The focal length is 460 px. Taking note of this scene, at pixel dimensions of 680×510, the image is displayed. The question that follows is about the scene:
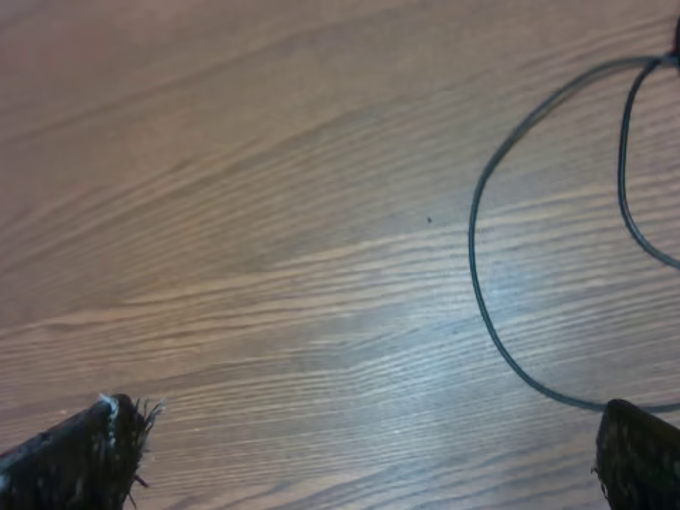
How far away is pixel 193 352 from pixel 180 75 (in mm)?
273

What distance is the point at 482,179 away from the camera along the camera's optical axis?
13.43 inches

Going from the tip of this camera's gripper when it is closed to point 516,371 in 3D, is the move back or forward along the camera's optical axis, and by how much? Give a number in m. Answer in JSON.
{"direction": "forward", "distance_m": 0.209}

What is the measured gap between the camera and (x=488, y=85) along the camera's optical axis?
36.3cm

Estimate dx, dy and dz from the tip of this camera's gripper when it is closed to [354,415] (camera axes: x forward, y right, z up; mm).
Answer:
(237, 4, -81)

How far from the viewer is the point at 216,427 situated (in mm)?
362

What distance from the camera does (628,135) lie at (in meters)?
0.32

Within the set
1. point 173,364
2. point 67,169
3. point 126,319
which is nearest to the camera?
point 173,364

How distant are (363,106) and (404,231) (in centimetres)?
12.0

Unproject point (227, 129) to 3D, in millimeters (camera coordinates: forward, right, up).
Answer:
(432, -103, 116)

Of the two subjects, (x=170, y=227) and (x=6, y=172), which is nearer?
(x=170, y=227)

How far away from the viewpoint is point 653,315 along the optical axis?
28.6 cm

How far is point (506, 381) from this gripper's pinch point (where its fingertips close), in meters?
0.24

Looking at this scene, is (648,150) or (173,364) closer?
(648,150)

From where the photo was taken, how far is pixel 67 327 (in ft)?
1.41

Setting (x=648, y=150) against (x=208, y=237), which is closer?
(x=648, y=150)

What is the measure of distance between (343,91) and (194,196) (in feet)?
0.53

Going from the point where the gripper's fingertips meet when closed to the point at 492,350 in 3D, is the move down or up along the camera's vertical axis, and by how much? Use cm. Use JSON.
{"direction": "down", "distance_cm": 3.2}

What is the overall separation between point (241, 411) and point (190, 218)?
173 mm

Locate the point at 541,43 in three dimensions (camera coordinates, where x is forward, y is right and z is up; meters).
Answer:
(0.358, 0.164, 0.172)

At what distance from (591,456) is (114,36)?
1.937 ft

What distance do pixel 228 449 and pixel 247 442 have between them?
0.02 meters

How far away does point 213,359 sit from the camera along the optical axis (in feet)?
1.24

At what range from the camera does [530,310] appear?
0.31 m

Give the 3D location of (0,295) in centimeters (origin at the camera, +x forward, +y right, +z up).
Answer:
(46.4, -32.3, -3.9)

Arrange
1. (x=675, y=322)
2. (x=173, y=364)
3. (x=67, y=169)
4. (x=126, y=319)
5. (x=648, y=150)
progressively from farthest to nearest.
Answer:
(x=67, y=169)
(x=126, y=319)
(x=173, y=364)
(x=648, y=150)
(x=675, y=322)

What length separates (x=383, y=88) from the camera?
1.287 feet
